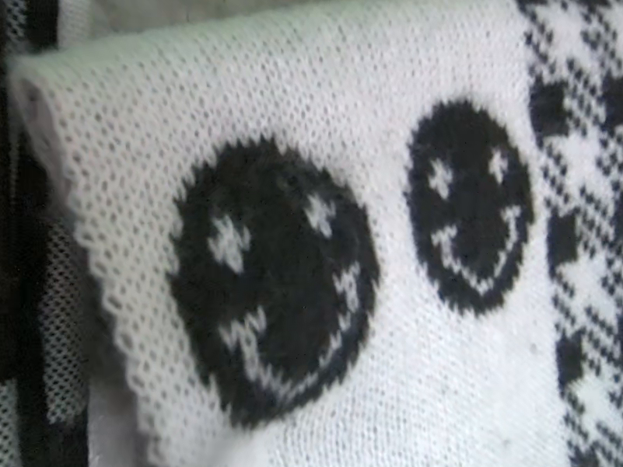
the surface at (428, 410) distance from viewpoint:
6.2 in
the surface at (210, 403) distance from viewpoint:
4.0 in
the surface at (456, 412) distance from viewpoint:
6.5 in
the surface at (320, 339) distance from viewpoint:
4.8 in
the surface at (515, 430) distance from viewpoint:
7.3 in
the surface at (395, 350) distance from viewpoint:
5.8 in
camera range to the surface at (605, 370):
8.5 in
